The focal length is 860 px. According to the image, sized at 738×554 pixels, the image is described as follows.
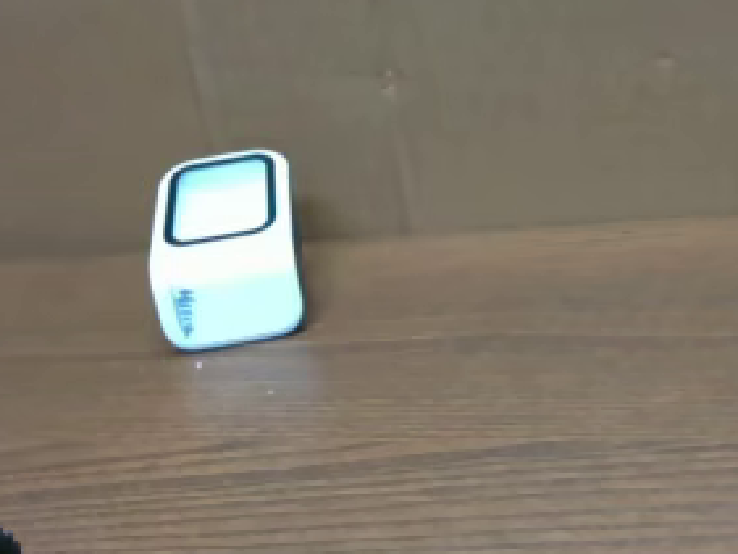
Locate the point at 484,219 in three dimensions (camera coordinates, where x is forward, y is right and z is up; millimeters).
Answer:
(651, 90, 44)

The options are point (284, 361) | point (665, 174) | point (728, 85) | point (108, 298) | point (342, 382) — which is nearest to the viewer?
point (342, 382)

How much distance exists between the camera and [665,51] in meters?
0.56

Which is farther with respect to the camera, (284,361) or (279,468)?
(284,361)

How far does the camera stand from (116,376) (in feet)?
1.76

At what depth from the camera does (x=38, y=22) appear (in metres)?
0.66

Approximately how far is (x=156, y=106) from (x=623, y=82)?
0.35 metres

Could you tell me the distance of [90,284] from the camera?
0.68 meters

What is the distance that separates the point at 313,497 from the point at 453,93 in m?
0.33

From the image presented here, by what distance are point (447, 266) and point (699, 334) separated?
0.19m

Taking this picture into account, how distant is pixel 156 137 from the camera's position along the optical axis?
2.250ft

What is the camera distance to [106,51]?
2.168ft

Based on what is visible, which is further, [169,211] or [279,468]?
[169,211]

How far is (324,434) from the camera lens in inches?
17.53

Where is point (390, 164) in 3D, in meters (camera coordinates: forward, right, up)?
(0.648, 0.017, 0.086)

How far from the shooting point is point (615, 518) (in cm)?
35.3

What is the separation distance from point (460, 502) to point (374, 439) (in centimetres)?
6.8

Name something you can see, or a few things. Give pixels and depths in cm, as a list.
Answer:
- scanner [227,250]: 52.2 cm
